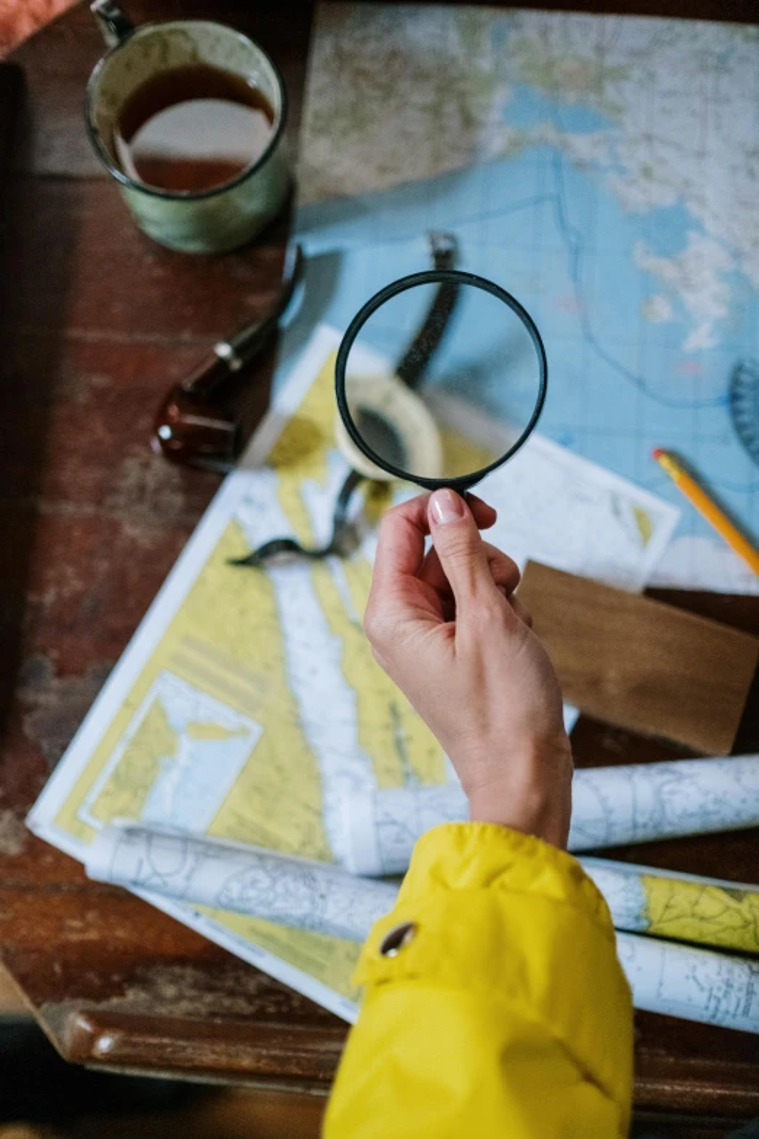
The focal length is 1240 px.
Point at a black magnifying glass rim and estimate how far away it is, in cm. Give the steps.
Pixel: (393, 293)
Opposite edges: (425, 488), (445, 269)
Apparent size = √((445 − 425)² + (488 − 269)²) = 220 px
Actual size ≈ 9.0 cm
Depth = focal length × actual size ÷ apparent size = 1240 × 9.0 ÷ 220 = 50.7 cm
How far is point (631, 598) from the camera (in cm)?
59.5
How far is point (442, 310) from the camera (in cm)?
53.6
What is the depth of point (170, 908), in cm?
59.0
